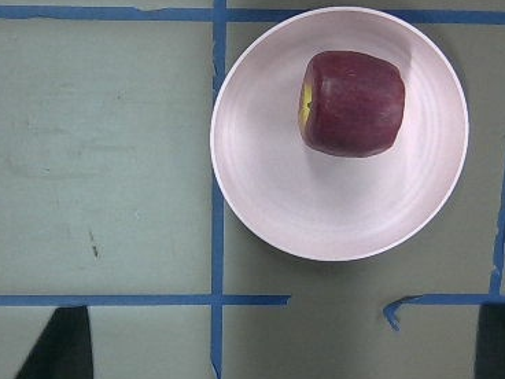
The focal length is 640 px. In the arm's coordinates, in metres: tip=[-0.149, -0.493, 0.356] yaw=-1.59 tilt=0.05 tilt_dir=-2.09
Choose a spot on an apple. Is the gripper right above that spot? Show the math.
Apple: at (351, 103)
Where the gripper would land: (239, 110)
Offset right in the image ≈ 0.074 m
Offset up in the image ≈ 0.013 m
Image right, in the arm's axes = (cos(yaw), sin(yaw)) = (cos(-1.59), sin(-1.59)) = (-0.019, -1.000)
Image up, in the arm's axes = (-sin(yaw), cos(yaw)) = (1.000, -0.019)
Move = offset right * image right + offset up * image up = 0.074 * (-0.019, -1.000) + 0.013 * (1.000, -0.019) = (0.012, -0.074) m
Target = tip + move = (-0.149, -0.493) + (0.012, -0.074) = (-0.137, -0.567) m
Length of the move = sqrt(0.012^2 + (-0.074)^2) = 0.075 m
Lined up (within 0.02 m)? 0.075 >= 0.02, so no
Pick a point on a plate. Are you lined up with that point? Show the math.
Plate: at (335, 208)
Where the gripper would land: (239, 110)
Offset right in the image ≈ 0.078 m
Offset up in the image ≈ -0.084 m
Image right, in the arm's axes = (cos(yaw), sin(yaw)) = (cos(-1.59), sin(-1.59)) = (-0.019, -1.000)
Image up, in the arm's axes = (-sin(yaw), cos(yaw)) = (1.000, -0.019)
Move = offset right * image right + offset up * image up = 0.078 * (-0.019, -1.000) + (-0.084) * (1.000, -0.019) = (-0.085, -0.076) m
Target = tip + move = (-0.149, -0.493) + (-0.085, -0.076) = (-0.234, -0.569) m
Length of the move = sqrt((-0.085)^2 + (-0.076)^2) = 0.114 m
Lined up (within 0.02 m)? 0.114 >= 0.02, so no
